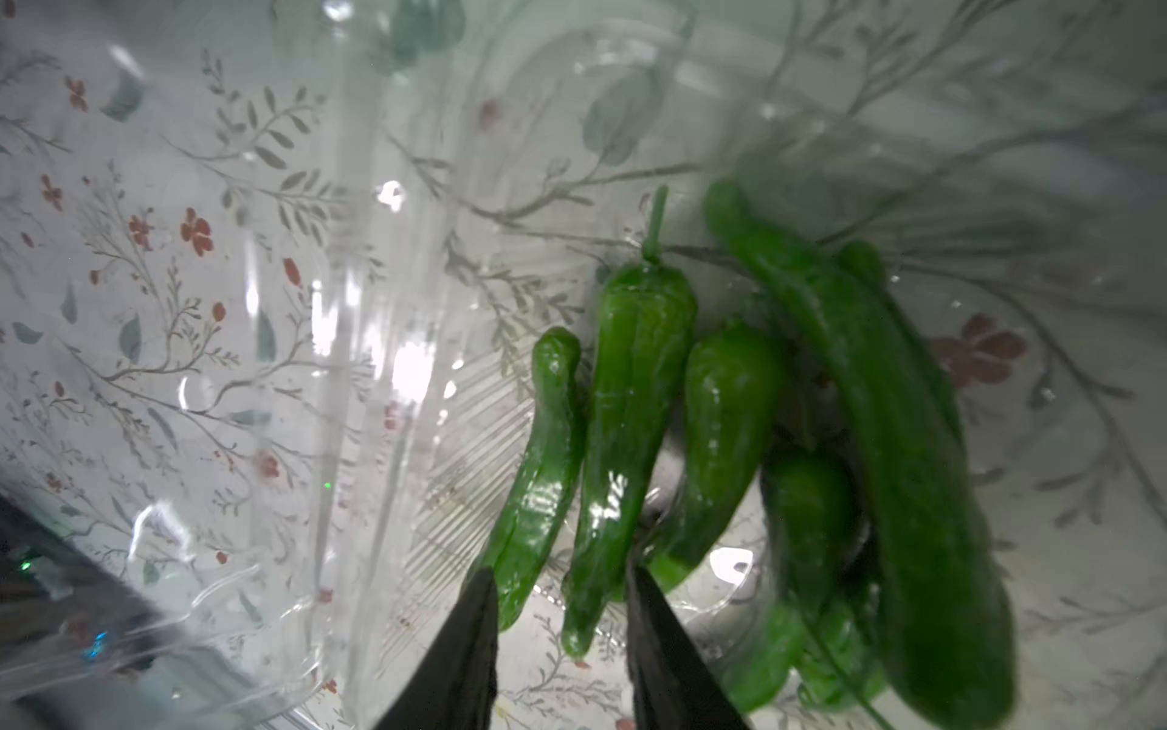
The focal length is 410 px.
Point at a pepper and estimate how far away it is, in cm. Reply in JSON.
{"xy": [654, 358], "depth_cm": 9.2}
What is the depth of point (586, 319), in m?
0.11
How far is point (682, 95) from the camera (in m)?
0.09
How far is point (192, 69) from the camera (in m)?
0.14
